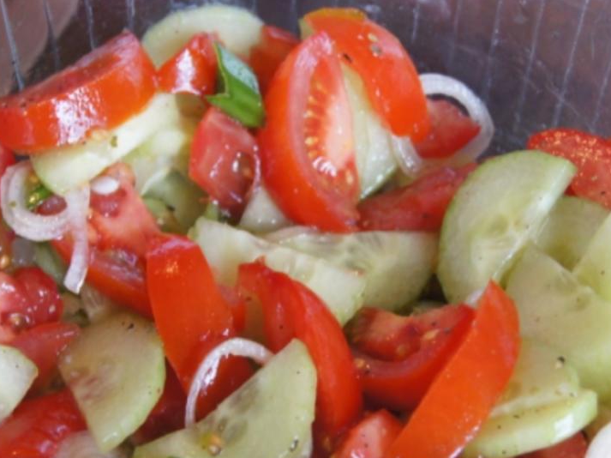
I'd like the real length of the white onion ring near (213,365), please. Approx. 21 millimetres.
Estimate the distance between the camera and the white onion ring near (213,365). Approx. 408 millimetres.
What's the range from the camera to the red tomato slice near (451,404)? Approx. 389 millimetres.
